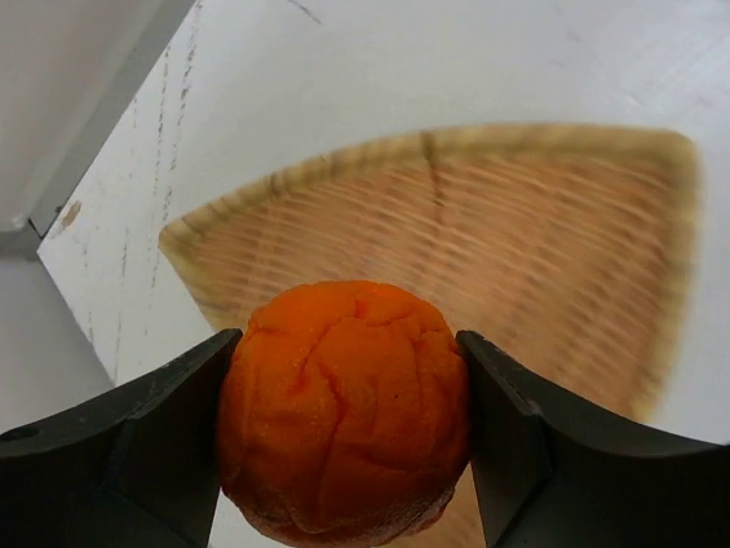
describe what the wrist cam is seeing A black gripper holds a wrinkled round orange object above a tan woven basket or tray on a scuffed white surface.
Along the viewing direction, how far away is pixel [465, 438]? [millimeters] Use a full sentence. Pixel [465, 438] has a depth from the camera of 116 mm.
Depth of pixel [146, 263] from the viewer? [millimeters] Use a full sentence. In this image, the depth of pixel [146, 263] is roughly 346 mm.
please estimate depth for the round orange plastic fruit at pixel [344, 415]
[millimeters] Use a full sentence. The round orange plastic fruit at pixel [344, 415] appears at a camera distance of 100 mm.
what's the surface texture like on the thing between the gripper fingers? wrinkled, with creases
